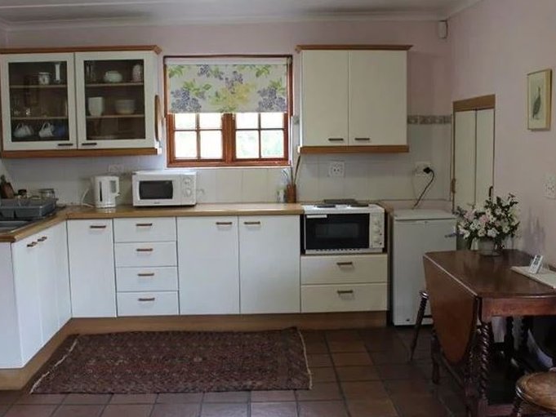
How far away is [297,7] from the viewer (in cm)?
463

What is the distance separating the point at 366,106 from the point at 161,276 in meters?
1.88

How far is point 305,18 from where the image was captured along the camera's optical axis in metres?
4.88

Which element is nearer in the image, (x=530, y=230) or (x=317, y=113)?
(x=530, y=230)

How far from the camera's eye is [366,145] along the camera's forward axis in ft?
15.6

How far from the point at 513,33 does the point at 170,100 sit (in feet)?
8.20

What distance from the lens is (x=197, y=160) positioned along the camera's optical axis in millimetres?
5117

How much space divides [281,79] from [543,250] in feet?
7.89

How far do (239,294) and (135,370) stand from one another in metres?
0.96

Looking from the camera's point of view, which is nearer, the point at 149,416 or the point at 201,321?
the point at 149,416

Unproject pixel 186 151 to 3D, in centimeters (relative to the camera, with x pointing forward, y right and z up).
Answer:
(513, -71, 44)

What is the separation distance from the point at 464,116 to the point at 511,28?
0.94 m

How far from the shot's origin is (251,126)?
5098mm

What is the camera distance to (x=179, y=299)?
4.60 m

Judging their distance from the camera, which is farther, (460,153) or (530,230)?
(460,153)

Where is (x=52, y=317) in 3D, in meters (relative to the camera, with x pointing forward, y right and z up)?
(4.18, -1.42, -0.68)

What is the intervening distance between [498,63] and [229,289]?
2.30 metres

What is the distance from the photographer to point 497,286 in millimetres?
2886

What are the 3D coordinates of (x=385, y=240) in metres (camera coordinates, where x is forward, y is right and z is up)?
(4.61, 0.76, -0.22)

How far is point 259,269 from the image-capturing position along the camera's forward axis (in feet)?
15.0

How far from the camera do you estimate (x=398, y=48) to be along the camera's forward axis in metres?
4.67
